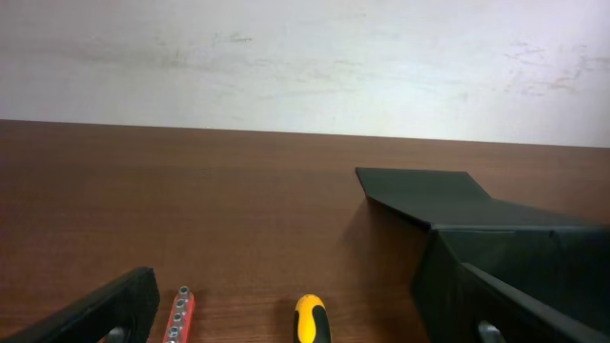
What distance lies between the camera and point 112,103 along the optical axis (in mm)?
567

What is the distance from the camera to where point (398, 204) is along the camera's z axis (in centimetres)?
41.8

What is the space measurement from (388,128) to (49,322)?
0.648 m

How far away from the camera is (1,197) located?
374mm

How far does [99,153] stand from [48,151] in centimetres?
7.5

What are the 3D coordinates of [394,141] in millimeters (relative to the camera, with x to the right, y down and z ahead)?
(184, -65, 651)

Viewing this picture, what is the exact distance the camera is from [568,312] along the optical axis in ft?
1.010

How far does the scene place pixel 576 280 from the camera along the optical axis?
1.043 ft

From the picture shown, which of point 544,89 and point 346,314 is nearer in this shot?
point 346,314

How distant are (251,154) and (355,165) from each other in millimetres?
182

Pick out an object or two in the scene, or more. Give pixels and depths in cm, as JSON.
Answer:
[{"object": "container", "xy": [519, 257], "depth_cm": 29.8}, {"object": "pale wall", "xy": [305, 57], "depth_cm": 56.5}, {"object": "screwdriver handle", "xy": [310, 320], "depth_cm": 23.9}]

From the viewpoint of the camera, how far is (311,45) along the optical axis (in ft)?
1.822

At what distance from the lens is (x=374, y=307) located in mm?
292

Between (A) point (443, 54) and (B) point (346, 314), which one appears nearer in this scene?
(B) point (346, 314)

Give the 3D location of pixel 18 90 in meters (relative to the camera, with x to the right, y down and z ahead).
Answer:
(-0.504, -0.143, 0.537)

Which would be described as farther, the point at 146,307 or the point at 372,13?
the point at 372,13

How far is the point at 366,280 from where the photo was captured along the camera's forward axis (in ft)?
1.046

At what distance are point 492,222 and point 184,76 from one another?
52.8 cm
